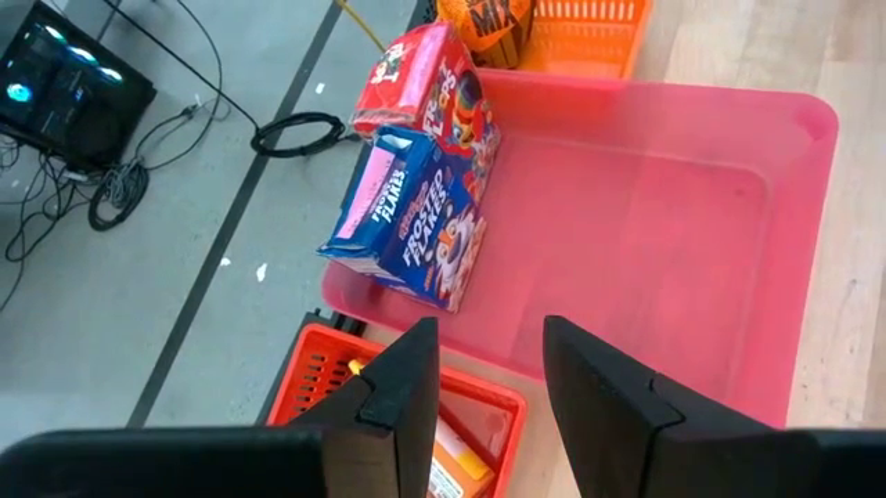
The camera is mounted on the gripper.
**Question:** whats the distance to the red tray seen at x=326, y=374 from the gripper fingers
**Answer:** 23 cm.

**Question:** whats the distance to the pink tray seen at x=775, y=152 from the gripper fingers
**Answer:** 26 cm.

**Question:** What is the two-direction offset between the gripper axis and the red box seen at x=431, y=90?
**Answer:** 2 cm to the left, then 6 cm up.

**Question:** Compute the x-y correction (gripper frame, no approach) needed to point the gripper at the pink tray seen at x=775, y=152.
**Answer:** 19 cm to the right, then 2 cm up.

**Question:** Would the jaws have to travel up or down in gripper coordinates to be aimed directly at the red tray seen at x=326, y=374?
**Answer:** Down.

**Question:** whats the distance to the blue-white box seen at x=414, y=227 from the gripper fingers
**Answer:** 13 cm.

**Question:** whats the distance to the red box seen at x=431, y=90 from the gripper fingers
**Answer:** 18 cm.

